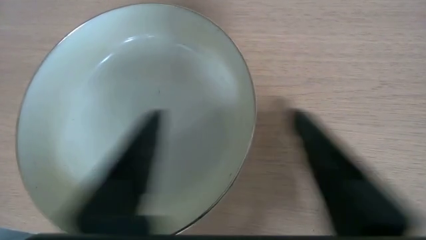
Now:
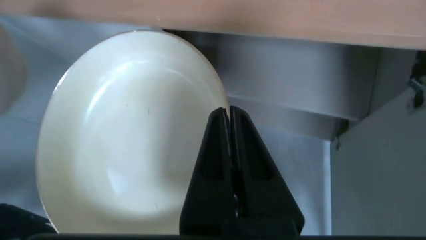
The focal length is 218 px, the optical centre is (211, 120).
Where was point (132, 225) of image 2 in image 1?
out of view
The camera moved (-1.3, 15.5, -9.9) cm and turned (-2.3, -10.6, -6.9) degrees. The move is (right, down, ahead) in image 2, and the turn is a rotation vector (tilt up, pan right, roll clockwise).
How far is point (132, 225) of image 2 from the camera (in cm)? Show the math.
Match in image 1: out of view, so can't triangulate
Estimated depth ~ 14.6 cm
